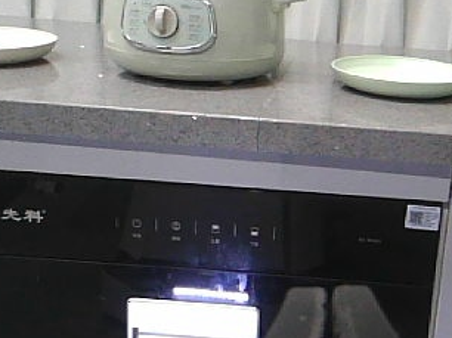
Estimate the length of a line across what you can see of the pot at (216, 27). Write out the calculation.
Real span ≈ 24.0 cm
Edges: (102, 19), (285, 32)
Span in pixels = √((285 − 102)² + (32 − 19)²) = 183 px
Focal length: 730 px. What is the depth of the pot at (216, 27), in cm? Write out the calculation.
Distance = focal length × real span / span in pixels = 730 × 24.0 / 183 = 95.7 cm
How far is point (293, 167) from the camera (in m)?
0.849
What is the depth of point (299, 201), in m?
0.863
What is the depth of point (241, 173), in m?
0.855
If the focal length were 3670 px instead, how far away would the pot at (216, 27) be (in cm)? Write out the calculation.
Distance = focal length × real span / span in pixels = 3670 × 24.0 / 183 = 481.3 cm
